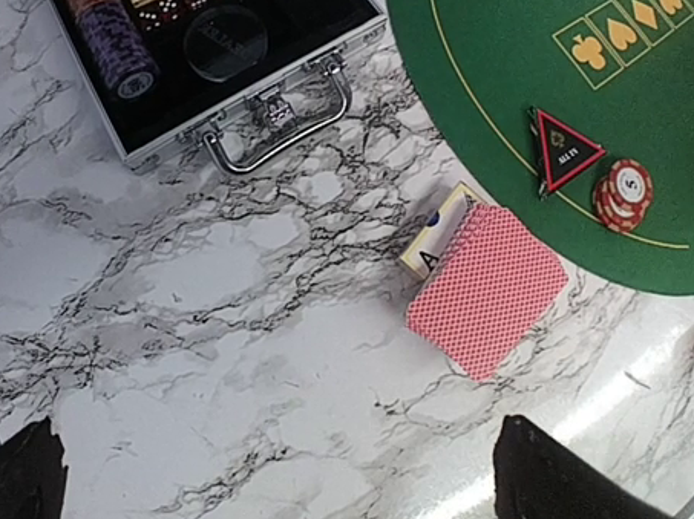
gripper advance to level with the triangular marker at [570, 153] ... 9.5 inches
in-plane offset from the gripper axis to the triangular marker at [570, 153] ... 8.3 inches to the right, then 1.0 inches down
